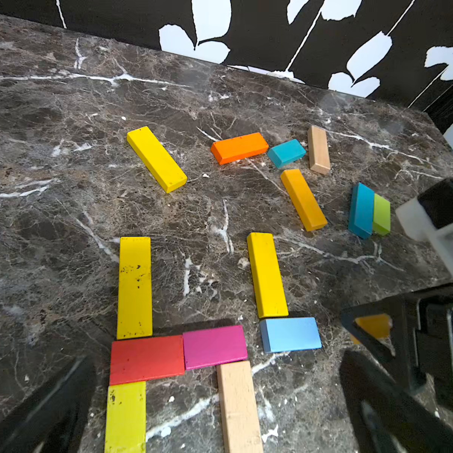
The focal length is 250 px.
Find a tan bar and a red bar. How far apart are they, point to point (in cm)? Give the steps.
Tan bar: pixel (239, 407), depth ≈ 21.7 cm
Red bar: pixel (147, 359), depth ≈ 21.3 cm
Offset across the image ≈ 8.8 cm
Depth offset = 21.7 − 21.3 = 0.4 cm
Total distance = √(offset across the image² + depth offset²) = √(8.8² + 0.4²) = 8.8 cm
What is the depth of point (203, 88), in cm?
43.5
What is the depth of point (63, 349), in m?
0.212
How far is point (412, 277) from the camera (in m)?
0.372
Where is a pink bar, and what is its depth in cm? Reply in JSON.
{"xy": [214, 347], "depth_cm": 23.3}
